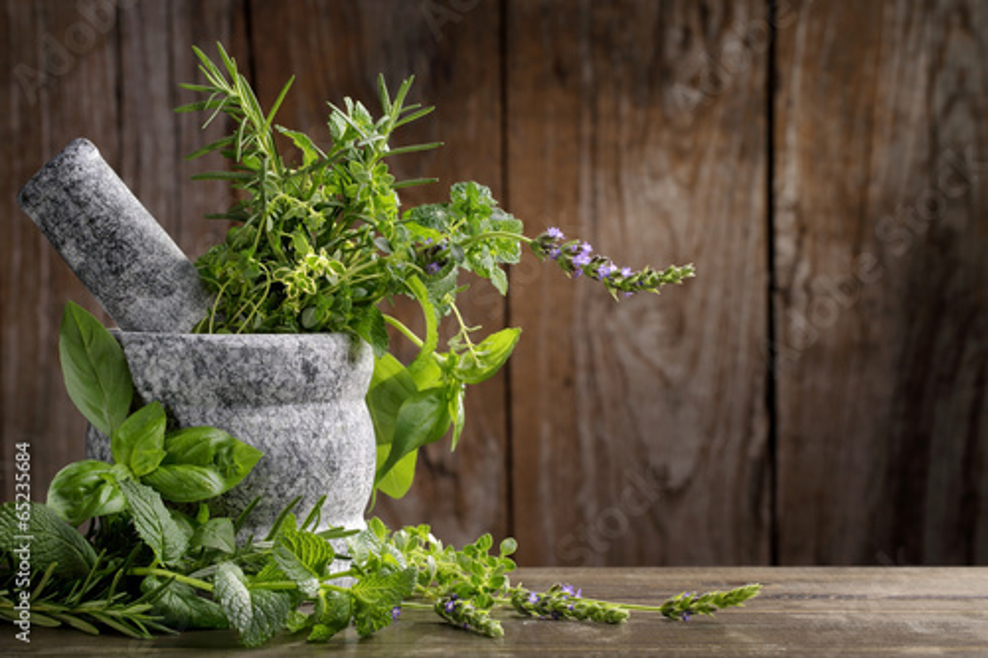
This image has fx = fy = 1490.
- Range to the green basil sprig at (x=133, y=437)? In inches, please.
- 27.5 inches, roughly.
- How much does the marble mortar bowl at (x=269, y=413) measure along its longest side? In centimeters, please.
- Somewhere around 14.2 centimeters.
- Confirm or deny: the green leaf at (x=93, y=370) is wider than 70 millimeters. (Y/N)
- N
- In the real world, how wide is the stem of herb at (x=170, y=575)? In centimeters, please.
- 0.3 centimeters wide.
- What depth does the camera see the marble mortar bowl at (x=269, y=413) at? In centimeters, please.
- Depth: 72.3 centimeters.
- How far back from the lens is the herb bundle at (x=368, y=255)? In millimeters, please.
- Maybe 742 millimeters.
